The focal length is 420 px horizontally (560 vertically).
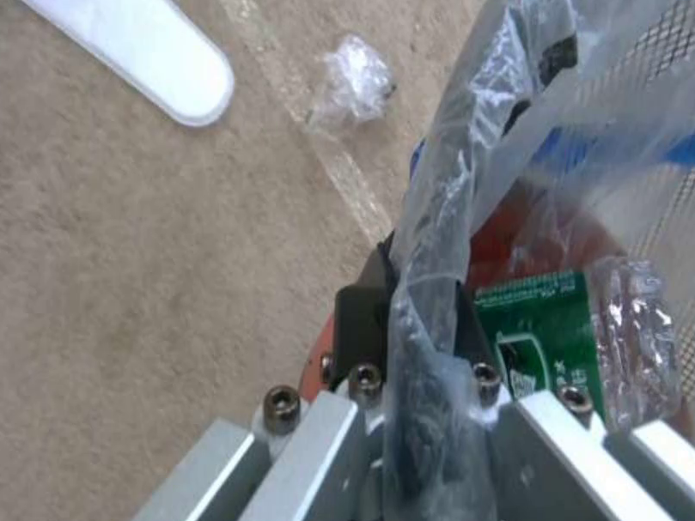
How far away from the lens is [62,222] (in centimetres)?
35.7

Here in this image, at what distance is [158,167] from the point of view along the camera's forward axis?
0.406 metres

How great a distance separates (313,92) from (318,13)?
92 mm

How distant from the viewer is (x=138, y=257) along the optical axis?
0.379 meters

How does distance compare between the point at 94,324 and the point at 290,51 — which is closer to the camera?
the point at 94,324

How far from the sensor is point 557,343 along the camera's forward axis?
16.5cm

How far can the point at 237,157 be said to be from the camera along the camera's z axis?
44.9cm

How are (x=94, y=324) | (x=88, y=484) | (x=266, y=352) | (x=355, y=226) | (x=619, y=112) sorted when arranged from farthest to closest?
1. (x=355, y=226)
2. (x=266, y=352)
3. (x=94, y=324)
4. (x=88, y=484)
5. (x=619, y=112)

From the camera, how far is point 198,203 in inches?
16.40

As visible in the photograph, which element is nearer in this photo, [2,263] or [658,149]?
[658,149]

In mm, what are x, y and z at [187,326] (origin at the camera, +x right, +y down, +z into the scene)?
(-146, 46, 386)

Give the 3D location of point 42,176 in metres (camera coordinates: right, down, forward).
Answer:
(-0.257, -0.053, 0.358)

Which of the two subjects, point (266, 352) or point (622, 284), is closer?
point (622, 284)

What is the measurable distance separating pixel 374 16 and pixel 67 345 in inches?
19.11

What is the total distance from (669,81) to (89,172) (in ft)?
1.358

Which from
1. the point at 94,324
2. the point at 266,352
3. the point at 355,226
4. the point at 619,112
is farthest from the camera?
the point at 355,226

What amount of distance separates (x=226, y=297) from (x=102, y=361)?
11.1 cm

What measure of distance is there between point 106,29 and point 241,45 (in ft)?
0.441

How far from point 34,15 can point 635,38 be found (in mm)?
462

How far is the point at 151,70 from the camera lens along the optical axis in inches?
16.51

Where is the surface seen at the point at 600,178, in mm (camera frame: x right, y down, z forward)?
(111, -27, 180)

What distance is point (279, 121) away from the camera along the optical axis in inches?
19.04

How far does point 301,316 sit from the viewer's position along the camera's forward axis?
0.442 meters
